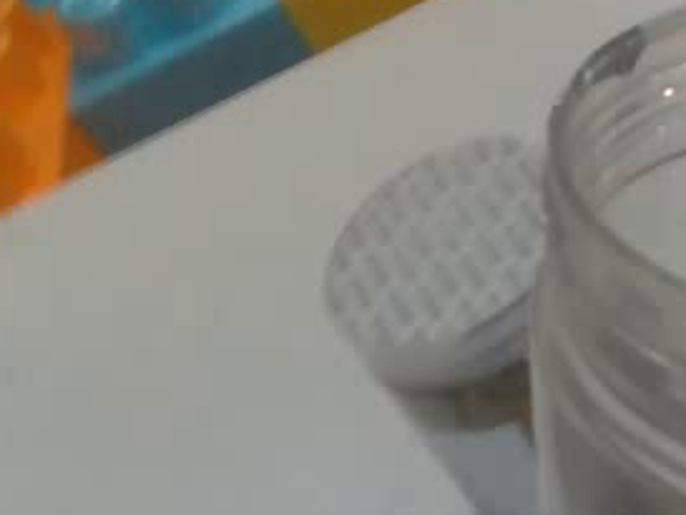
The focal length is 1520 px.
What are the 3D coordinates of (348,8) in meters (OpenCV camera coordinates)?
(0.004, -0.148, 0.919)

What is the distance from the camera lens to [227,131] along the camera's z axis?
0.654 meters

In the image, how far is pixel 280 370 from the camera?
0.531m

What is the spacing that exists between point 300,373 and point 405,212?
17.6cm

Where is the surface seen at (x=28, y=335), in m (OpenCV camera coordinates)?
(-0.123, 0.031, 0.620)

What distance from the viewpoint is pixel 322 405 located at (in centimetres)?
50.9

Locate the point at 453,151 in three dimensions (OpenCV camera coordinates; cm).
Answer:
(2.7, -2.6, 36.6)

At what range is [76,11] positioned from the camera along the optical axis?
3.089 feet

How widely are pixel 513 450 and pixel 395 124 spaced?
0.271m

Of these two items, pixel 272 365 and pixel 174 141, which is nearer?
pixel 272 365

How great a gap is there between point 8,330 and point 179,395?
0.112 meters

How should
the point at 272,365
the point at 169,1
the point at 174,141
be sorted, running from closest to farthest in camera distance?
the point at 272,365
the point at 174,141
the point at 169,1

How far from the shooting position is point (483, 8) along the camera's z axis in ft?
2.051

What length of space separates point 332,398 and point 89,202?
20.3 centimetres

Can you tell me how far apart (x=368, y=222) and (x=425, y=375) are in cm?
4.7

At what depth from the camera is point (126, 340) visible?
0.587 metres

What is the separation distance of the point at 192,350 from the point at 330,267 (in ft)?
0.704

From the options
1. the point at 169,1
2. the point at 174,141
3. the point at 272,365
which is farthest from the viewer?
the point at 169,1

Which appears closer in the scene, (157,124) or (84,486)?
(84,486)

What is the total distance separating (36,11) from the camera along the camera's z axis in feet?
3.418

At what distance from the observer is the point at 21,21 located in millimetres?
989

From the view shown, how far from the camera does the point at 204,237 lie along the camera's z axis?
60.9 centimetres
